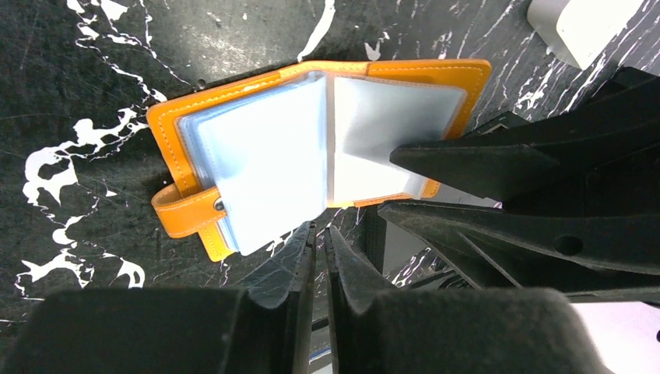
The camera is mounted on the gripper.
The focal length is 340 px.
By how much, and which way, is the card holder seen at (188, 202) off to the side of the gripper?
Left: 2.3 inches.
